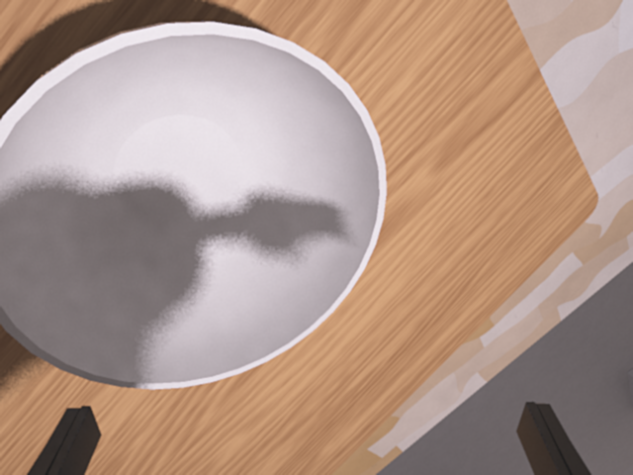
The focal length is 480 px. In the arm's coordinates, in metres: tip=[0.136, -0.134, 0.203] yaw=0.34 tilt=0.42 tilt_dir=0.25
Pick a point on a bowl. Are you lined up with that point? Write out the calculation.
Bowl: pixel (183, 204)
Where the gripper would land: (192, 187)
Gap right in the image ≈ -0.005 m
Gap up in the image ≈ -0.008 m
Image right, in the arm's axes = (cos(yaw), sin(yaw)) = (cos(0.34), sin(0.34)) = (0.943, 0.333)
Image up, in the arm's axes = (-sin(yaw), cos(yaw)) = (-0.333, 0.943)
Move = gap right × image right + gap up × image up = -0.005 × (0.943, 0.333) + (-0.008) × (-0.333, 0.943) = (-0.002, -0.009) m
Goal = tip + move = (0.136, -0.134) + (-0.002, -0.009) = (0.134, -0.143) m
Length of the move = √((-0.002)² + (-0.009)²) = 0.009 m
Lined up (within 0.02 m)? 0.009 < 0.02, so yes
